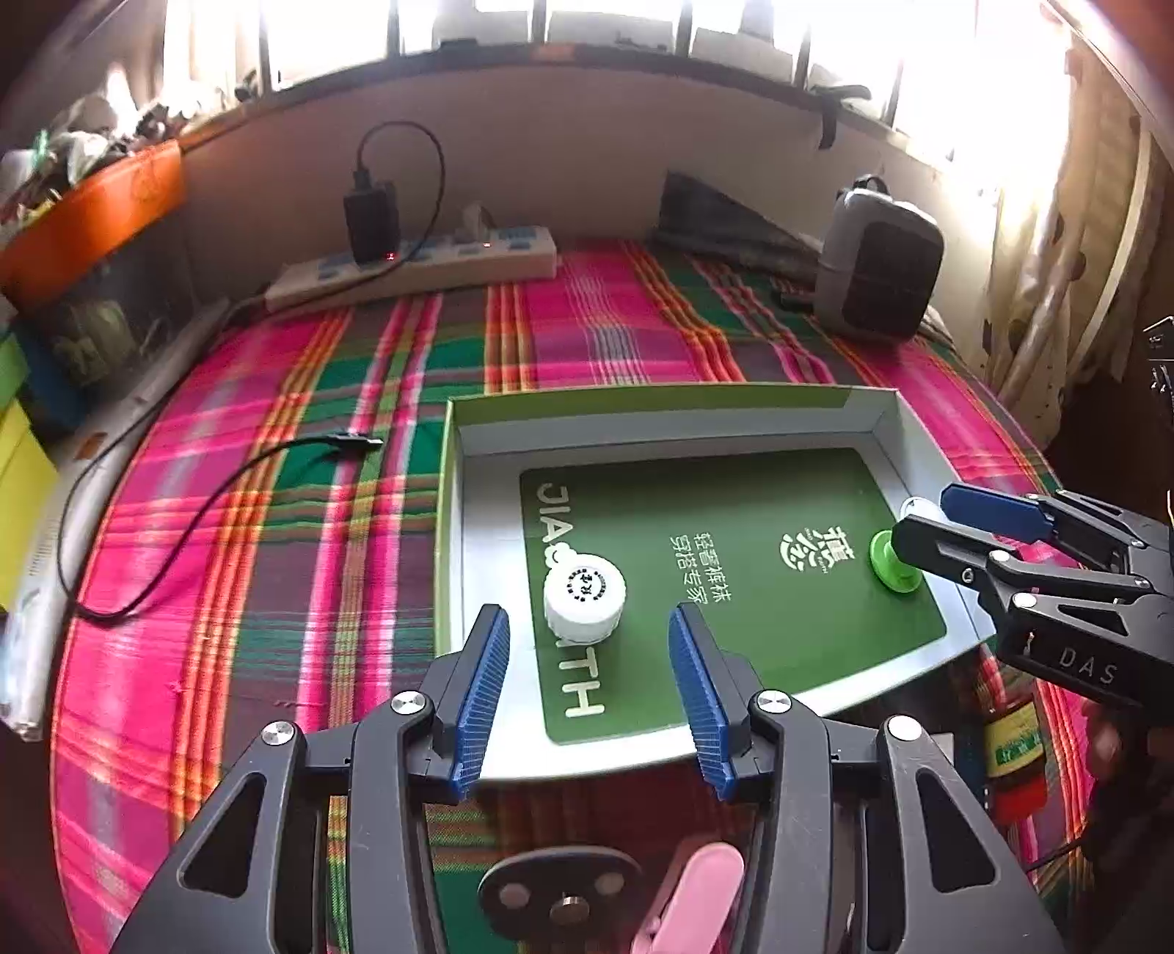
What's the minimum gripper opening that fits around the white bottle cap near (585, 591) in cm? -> Approx. 2.6 cm.
